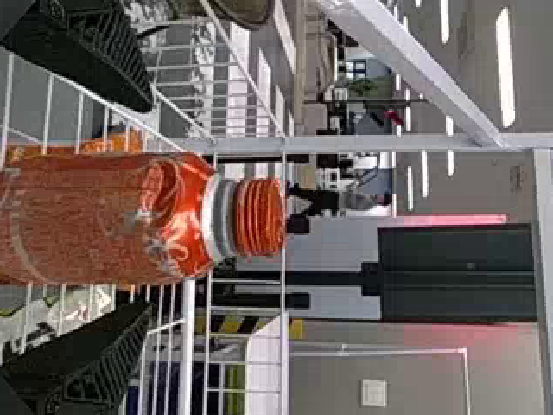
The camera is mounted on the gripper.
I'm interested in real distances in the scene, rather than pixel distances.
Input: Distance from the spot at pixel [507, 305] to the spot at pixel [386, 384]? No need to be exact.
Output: around 93 centimeters
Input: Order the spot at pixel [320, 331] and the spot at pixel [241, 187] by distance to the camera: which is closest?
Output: the spot at pixel [241, 187]
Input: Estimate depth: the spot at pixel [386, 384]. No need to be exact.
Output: around 183 centimeters
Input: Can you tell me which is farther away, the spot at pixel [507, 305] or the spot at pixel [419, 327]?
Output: the spot at pixel [419, 327]
